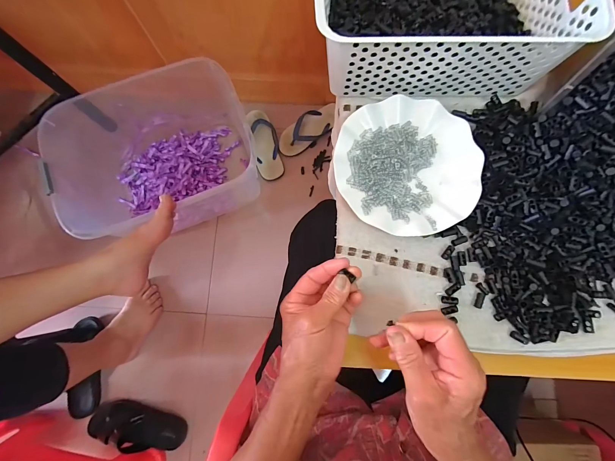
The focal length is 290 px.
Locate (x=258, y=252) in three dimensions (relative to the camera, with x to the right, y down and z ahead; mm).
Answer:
(-157, 70, 929)

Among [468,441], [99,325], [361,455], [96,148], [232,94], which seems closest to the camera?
[468,441]

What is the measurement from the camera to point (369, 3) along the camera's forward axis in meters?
0.399

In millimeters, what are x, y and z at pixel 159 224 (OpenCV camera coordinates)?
(-300, -13, 584)

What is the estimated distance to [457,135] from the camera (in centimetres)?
38.1

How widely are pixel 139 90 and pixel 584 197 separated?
3.490ft

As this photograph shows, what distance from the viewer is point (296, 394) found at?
283mm

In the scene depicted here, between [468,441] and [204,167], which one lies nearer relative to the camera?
[468,441]

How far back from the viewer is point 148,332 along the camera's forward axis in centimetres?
80.3

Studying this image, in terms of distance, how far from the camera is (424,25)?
1.163 ft

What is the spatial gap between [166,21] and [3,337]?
0.696 metres

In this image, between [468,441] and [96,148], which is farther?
[96,148]

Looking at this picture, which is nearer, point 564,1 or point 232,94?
point 564,1

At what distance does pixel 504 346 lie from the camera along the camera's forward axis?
0.348 meters

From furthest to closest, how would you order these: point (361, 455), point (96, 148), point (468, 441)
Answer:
1. point (96, 148)
2. point (361, 455)
3. point (468, 441)

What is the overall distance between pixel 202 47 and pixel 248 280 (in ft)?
2.165

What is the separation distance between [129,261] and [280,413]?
0.441 meters

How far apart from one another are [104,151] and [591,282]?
1.212 m

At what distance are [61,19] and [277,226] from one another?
2.464 feet

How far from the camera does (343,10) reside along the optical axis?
415 mm

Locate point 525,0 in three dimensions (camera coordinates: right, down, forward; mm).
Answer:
(305, -323, 405)

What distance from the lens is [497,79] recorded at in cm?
36.6

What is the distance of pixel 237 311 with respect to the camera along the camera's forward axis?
890mm
